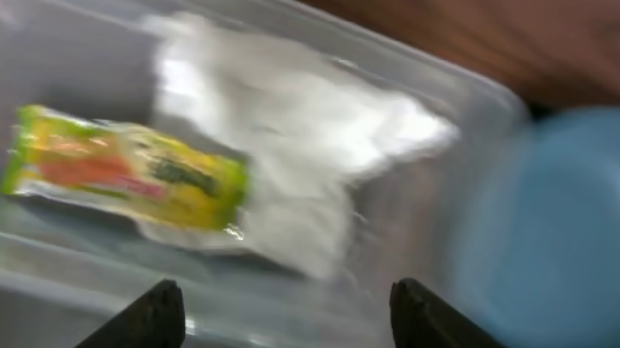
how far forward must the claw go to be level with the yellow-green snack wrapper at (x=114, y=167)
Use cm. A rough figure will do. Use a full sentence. For the fingertips to be even with the yellow-green snack wrapper at (x=114, y=167), the arm must advance 12 centimetres.
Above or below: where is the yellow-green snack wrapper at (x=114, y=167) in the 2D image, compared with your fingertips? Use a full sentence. In the 2D image, the yellow-green snack wrapper at (x=114, y=167) is above the fingertips.
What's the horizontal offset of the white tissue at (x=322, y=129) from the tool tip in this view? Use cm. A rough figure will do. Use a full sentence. In the left-right direction, the white tissue at (x=322, y=129) is displaced from the claw by 2 centimetres right.
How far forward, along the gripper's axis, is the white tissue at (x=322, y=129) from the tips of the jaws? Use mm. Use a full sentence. Along the tool axis, the white tissue at (x=322, y=129) sits beyond the tool tip by 143 millimetres.
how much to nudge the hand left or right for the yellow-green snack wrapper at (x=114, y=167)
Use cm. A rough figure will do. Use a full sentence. The sideways correction needed to align the end effector with the yellow-green snack wrapper at (x=114, y=167) is 9 centimetres left.
